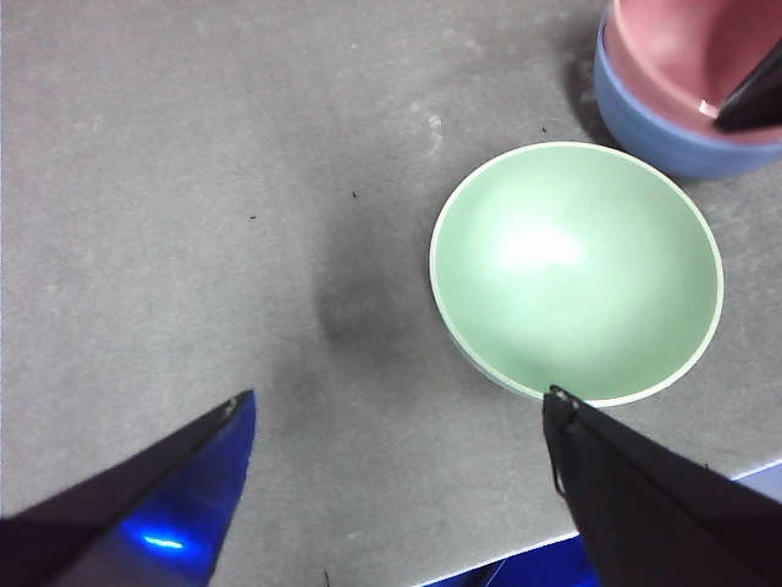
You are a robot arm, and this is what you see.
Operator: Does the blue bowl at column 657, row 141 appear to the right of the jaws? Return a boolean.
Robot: true
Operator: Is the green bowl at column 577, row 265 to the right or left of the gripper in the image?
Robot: right
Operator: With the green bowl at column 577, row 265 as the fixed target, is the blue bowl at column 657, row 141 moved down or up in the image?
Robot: down
